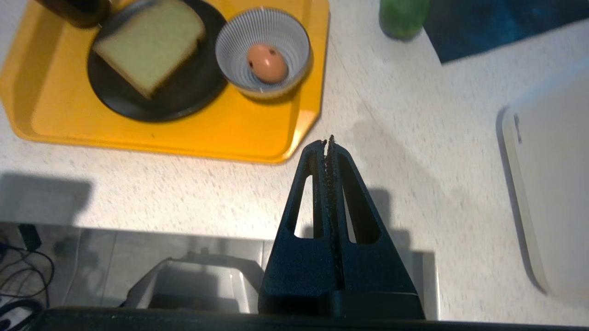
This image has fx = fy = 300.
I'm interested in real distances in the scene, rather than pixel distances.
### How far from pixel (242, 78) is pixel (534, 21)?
Around 17.0 inches.

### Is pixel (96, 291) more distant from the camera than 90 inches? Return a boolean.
False

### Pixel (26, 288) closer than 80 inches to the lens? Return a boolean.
True

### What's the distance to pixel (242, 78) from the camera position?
15.0 inches, roughly.

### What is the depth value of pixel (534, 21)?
Estimated at 16.6 inches.

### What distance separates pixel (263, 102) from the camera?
That's 15.9 inches.

